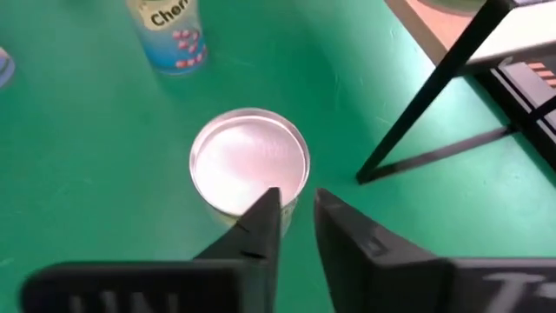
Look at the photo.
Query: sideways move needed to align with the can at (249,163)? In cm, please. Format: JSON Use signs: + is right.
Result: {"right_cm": -2.4}
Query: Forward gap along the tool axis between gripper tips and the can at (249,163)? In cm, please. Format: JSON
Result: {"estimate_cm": 5.4}
